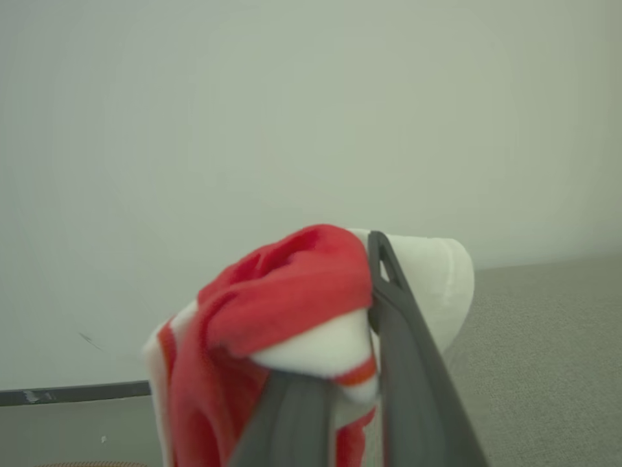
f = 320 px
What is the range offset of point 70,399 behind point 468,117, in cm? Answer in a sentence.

In this image, point 70,399 is behind point 468,117 by roughly 28.1 centimeters.

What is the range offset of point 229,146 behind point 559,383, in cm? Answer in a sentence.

In this image, point 229,146 is behind point 559,383 by roughly 30.0 centimeters.

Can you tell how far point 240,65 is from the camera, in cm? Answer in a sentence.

The camera is separated from point 240,65 by 52.5 centimeters.

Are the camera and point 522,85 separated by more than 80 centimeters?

no

